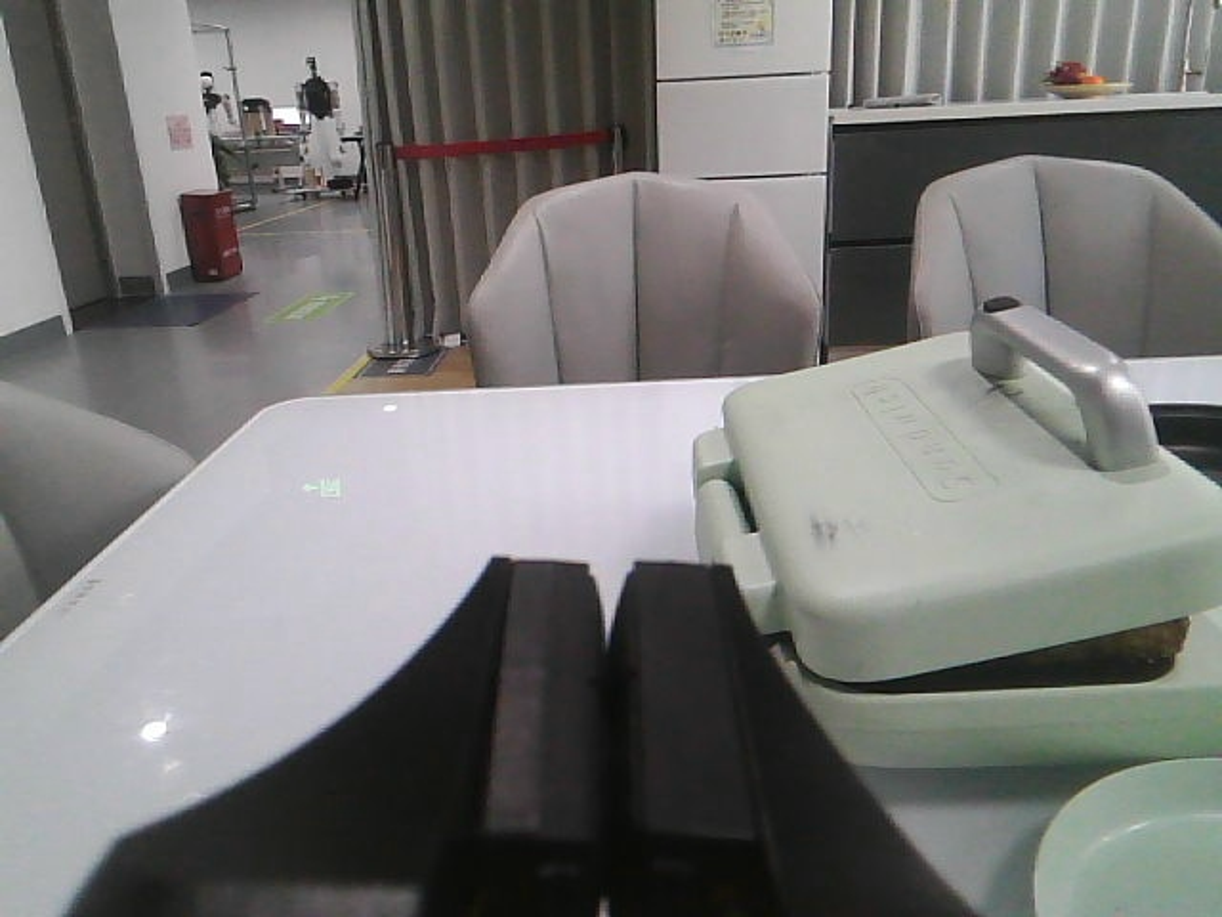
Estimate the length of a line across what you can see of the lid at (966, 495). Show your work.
Real size ≈ 15.5 cm
Edges: (762, 553), (1156, 443)
Size in the image = sqrt((1156 - 762)^2 + (553 - 443)^2) = 409 px
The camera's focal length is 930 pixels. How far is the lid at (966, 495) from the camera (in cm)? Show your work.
Distance = focal length * real size / size in the image = 930 * 15.5 / 409 = 35.2 cm
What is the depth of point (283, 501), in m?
0.695
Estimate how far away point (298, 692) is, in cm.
46.7
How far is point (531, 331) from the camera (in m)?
1.317
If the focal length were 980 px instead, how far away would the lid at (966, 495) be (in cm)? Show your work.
Distance = focal length * real size / size in the image = 980 * 15.5 / 409 = 37.1 cm
